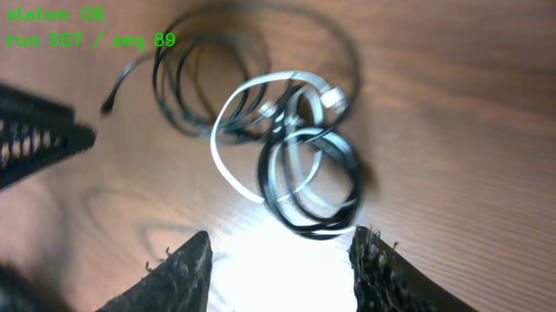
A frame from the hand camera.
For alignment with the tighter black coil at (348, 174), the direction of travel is right.
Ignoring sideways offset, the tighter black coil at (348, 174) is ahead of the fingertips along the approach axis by 6 in.
